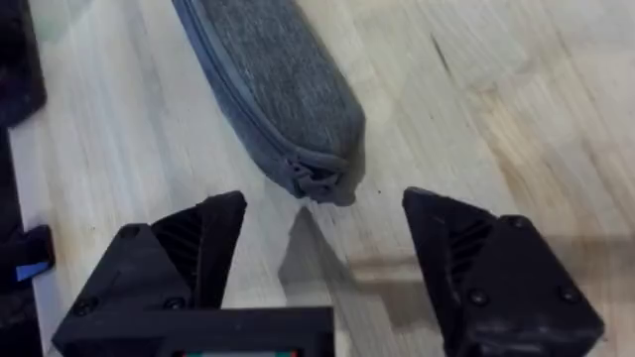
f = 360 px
- What distance separates the spot at pixel (104, 240) from the camera, in inches?
- Approximately 13.6 inches.
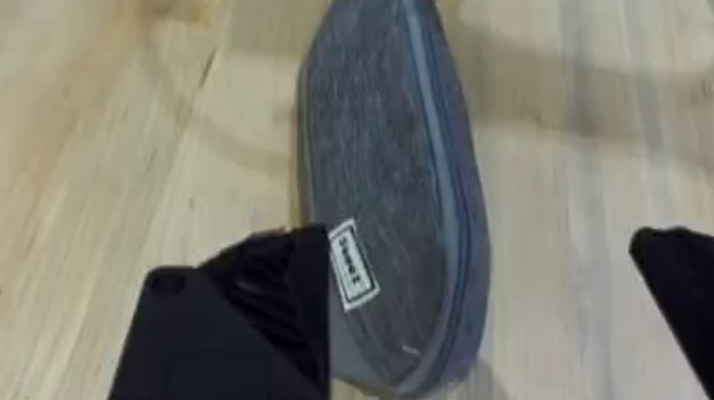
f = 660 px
- What distance separates the bag located at (390, 204) from the camera, in inches?
- Approximately 10.9 inches.
